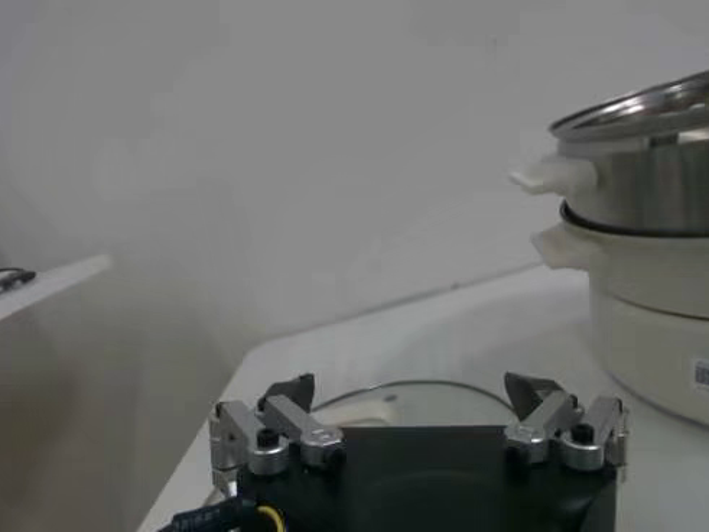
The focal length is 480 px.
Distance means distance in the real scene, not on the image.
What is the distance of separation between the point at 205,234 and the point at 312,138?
216 millimetres

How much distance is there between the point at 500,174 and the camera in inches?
26.29

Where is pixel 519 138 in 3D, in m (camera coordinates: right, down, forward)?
(0.231, -0.179, 0.652)

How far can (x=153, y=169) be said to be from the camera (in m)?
0.701

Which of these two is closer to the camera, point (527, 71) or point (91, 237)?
point (527, 71)

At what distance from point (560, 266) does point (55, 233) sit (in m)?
0.721

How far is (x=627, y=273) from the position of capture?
31.5 cm

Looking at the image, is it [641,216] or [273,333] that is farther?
[273,333]

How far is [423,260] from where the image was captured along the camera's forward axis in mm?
712

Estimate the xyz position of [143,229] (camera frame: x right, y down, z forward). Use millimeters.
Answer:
(-313, -55, 728)

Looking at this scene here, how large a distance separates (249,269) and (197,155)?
0.590ft

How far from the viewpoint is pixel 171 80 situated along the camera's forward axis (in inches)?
26.18

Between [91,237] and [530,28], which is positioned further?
[91,237]

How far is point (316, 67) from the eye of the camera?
2.122 ft

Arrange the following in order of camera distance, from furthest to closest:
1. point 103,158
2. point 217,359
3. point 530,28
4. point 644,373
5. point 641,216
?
point 217,359 → point 103,158 → point 530,28 → point 644,373 → point 641,216

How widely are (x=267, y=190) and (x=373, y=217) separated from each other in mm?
158

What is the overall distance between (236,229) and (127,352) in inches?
11.05

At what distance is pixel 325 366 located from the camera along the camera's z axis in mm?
606

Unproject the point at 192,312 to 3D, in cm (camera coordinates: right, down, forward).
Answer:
(-25.3, 7.4, 76.1)

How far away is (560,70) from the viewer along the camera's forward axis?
0.623 m

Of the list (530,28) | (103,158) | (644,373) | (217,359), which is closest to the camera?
(644,373)

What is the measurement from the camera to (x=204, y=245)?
72.8 cm

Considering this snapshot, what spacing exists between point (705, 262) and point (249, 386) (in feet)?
1.692
